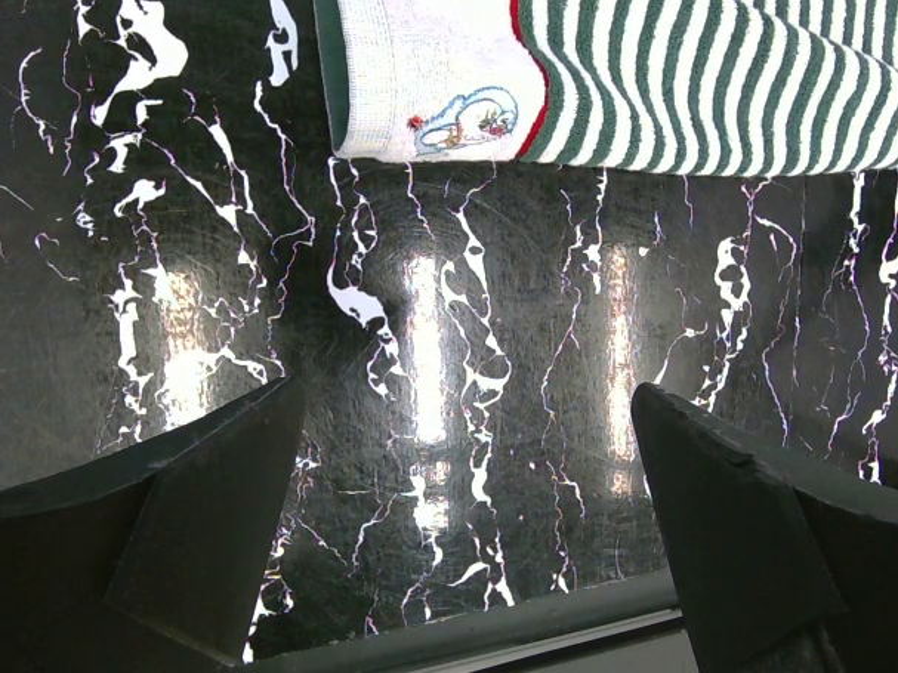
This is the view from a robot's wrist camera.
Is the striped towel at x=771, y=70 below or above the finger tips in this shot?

The striped towel at x=771, y=70 appears above the finger tips in the shot.

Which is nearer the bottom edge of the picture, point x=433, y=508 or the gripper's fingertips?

Point x=433, y=508 is closer to the bottom edge than the gripper's fingertips.

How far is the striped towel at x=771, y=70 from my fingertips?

The gap from the gripper tips to the striped towel at x=771, y=70 is around 26 centimetres.

